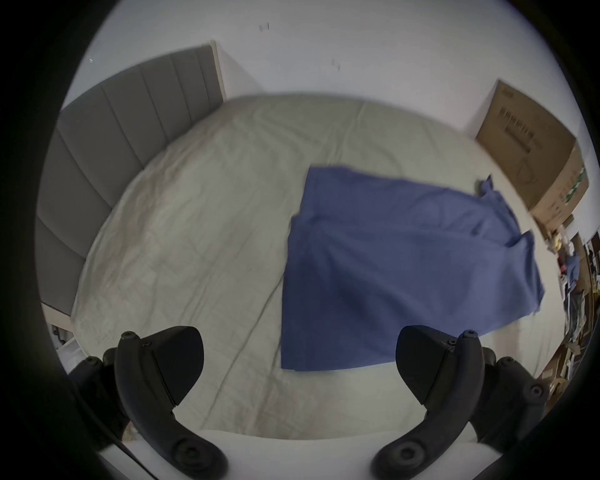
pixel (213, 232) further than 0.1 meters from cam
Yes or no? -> yes
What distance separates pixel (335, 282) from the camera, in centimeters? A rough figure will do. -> Roughly 21 centimeters from the viewpoint.
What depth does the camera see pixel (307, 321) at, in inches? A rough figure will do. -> I'd estimate 7 inches.
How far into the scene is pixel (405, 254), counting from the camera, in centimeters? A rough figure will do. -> I'd estimate 22 centimeters.
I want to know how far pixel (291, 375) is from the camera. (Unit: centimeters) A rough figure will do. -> That's 15 centimeters.
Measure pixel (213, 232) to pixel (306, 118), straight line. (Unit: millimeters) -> 436 millimeters
